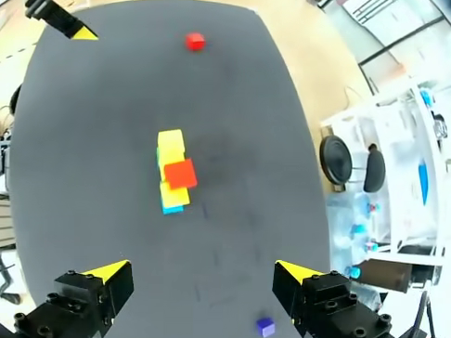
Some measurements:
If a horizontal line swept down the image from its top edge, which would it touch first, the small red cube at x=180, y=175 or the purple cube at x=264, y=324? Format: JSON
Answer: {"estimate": "the small red cube"}
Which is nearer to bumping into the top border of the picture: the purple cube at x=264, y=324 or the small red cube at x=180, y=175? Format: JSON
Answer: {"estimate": "the small red cube"}
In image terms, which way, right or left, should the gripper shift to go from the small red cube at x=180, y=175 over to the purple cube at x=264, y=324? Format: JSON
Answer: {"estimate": "right"}
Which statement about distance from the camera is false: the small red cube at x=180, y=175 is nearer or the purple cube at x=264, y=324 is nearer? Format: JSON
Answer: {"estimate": "the purple cube is nearer"}
